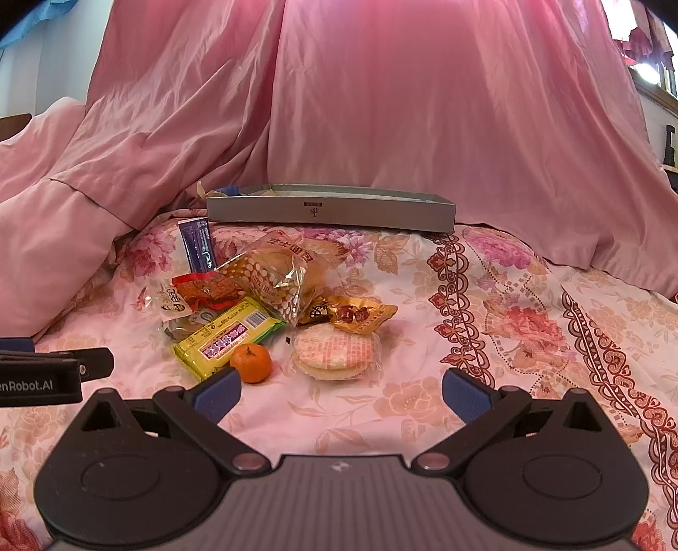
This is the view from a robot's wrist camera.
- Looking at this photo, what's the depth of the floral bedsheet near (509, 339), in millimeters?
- 299 millimeters.
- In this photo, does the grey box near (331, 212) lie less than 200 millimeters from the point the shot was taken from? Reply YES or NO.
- NO.
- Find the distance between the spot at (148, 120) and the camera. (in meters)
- 0.552 meters.
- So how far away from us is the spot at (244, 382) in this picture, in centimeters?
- 25.2 centimeters.
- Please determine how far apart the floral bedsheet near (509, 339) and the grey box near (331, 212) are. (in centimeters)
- 26.0 centimeters.
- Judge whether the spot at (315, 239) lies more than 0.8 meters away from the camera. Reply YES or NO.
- NO.
